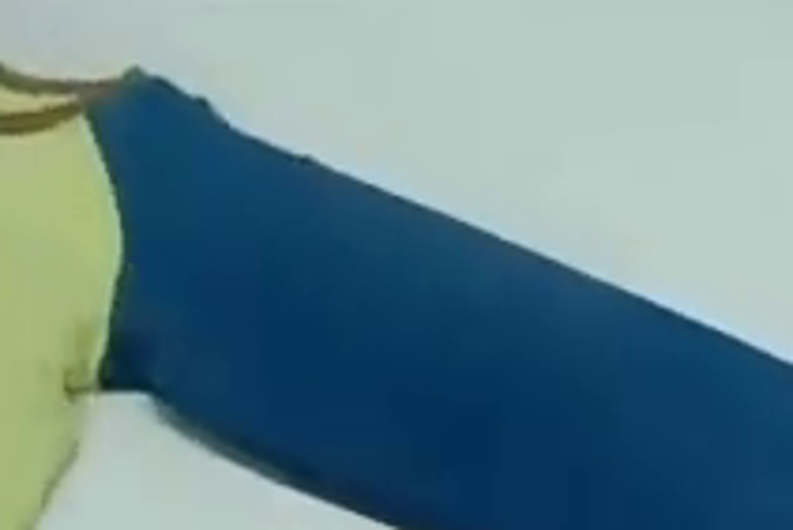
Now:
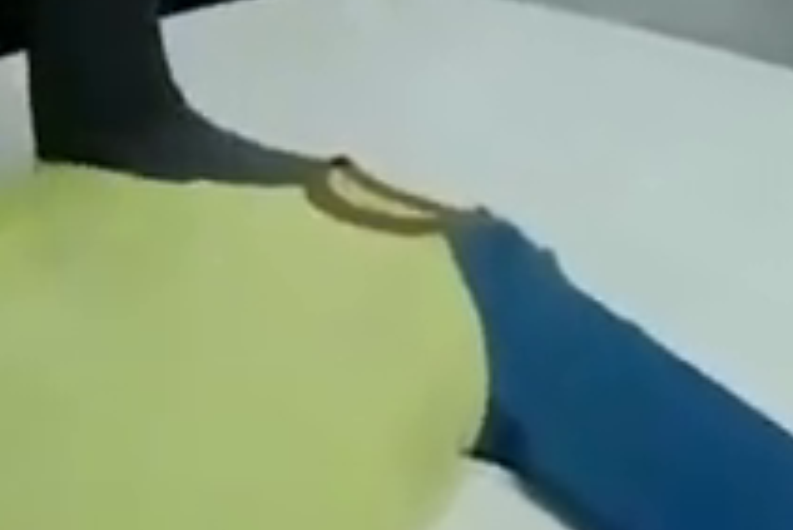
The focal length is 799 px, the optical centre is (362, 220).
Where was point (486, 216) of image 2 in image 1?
[138, 77]
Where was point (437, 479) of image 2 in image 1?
[61, 426]
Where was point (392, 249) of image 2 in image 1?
[28, 152]
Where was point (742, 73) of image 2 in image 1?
out of view
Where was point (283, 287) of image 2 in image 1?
out of view
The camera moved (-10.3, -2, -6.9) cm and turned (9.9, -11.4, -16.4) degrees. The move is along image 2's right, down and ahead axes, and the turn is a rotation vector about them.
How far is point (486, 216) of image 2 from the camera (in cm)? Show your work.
In image 1: (138, 77)
Lens distortion: too large to triangulate
Depth ≈ 52.0 cm
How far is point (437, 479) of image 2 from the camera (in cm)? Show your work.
In image 1: (61, 426)
Lens distortion: too large to triangulate
Depth ≈ 31.3 cm
